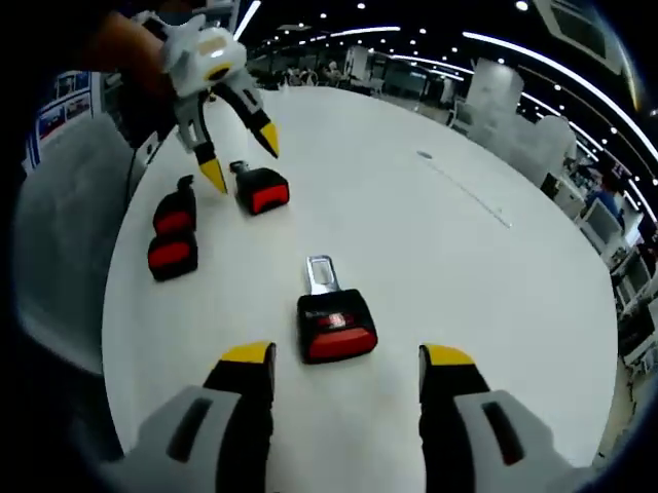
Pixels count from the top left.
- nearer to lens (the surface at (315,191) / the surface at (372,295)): the surface at (372,295)
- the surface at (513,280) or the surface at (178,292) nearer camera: the surface at (178,292)
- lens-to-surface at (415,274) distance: 203 mm
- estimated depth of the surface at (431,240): 240 mm
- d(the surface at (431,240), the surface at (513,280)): 131 mm
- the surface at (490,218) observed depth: 302 mm
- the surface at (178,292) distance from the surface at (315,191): 205 mm
